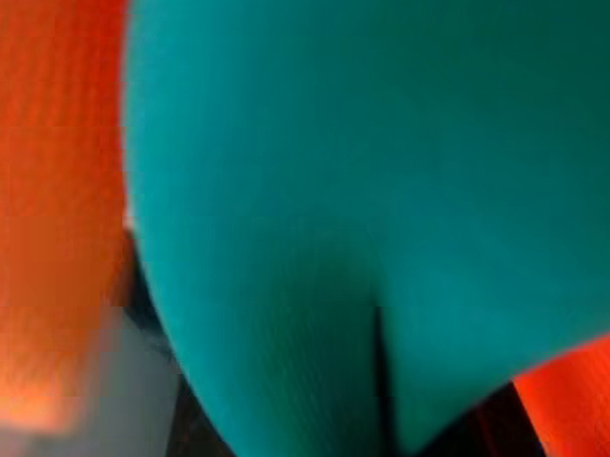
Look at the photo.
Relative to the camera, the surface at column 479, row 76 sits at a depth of 2 inches.
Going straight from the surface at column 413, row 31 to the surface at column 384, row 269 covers 1 inch.
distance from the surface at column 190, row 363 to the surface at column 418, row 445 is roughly 1 inch
